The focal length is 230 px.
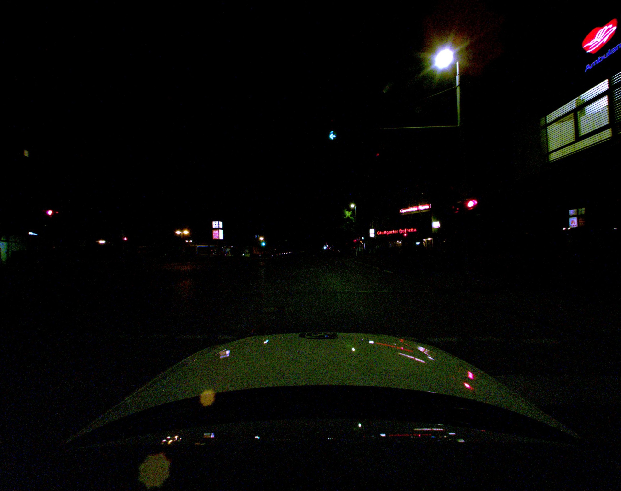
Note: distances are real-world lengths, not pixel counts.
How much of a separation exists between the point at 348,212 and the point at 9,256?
41.4m

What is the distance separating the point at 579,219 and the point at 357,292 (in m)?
14.5

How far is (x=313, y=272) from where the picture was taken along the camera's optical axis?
46.9 ft

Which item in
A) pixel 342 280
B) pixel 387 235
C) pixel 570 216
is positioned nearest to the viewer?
pixel 342 280

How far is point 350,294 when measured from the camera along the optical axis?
7.51 meters

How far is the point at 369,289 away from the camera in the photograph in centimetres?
840

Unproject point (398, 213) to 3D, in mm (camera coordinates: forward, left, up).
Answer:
(36911, -13290, 4760)

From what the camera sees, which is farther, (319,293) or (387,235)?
(387,235)

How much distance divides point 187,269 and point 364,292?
17.2 m

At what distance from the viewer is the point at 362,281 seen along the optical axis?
34.0ft

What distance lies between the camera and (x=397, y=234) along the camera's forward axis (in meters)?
36.8

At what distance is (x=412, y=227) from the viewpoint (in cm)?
3478

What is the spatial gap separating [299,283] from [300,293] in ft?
6.58

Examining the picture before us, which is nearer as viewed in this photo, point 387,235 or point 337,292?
point 337,292

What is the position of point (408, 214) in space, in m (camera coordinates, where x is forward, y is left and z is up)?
(35.39, -14.27, 4.44)

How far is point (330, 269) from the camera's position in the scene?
1630 centimetres

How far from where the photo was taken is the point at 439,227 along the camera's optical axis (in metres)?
33.6

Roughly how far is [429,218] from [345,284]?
1113 inches

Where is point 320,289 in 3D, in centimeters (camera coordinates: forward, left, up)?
(839, -19, -162)

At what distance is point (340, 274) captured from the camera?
13.2 metres

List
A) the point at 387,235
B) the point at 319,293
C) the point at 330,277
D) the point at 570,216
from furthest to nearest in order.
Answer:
the point at 387,235 → the point at 570,216 → the point at 330,277 → the point at 319,293

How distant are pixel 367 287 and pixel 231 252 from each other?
49.0 meters

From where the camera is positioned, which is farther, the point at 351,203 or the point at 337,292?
the point at 351,203
